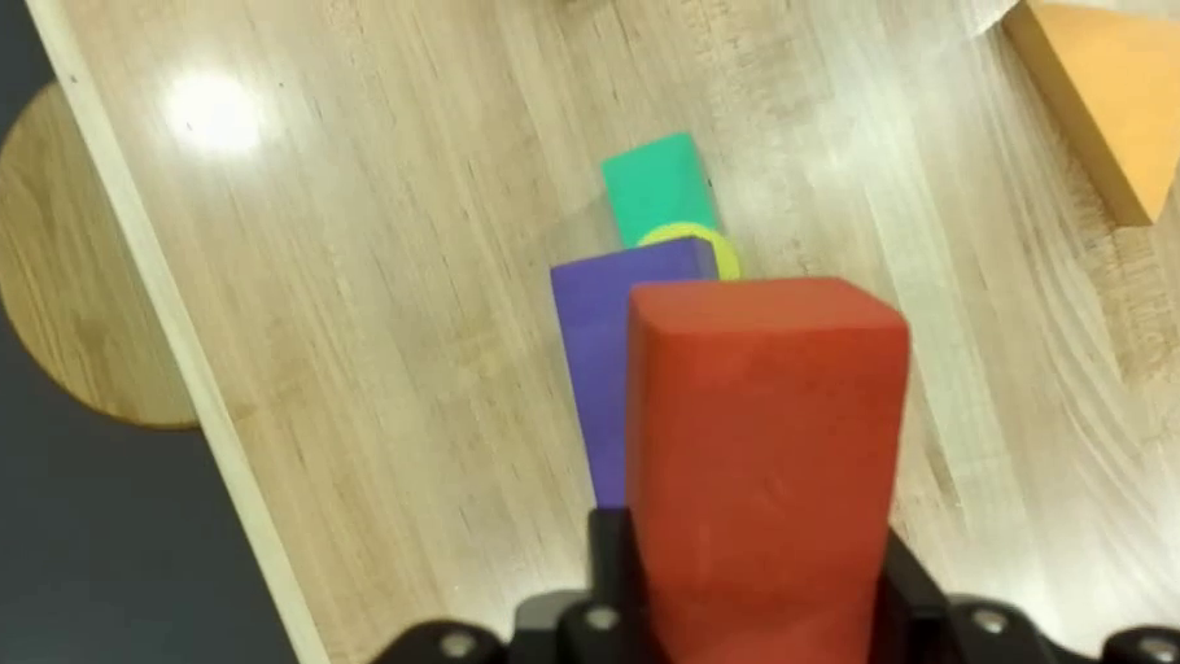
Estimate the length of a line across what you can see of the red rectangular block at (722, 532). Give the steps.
Real size ≈ 3.6 cm
Edges: (635, 531), (885, 534)
Size in the image = sqrt((885 - 635)^2 + (534 - 531)^2) = 250 px
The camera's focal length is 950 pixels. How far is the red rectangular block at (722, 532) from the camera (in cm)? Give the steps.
Depth = focal length * real size / size in the image = 950 * 3.6 / 250 = 13.7 cm
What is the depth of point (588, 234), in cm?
46.1
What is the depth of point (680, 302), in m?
0.139
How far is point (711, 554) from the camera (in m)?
0.138
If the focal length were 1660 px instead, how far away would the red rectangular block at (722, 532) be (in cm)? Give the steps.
Depth = focal length * real size / size in the image = 1660 * 3.6 / 250 = 23.9 cm
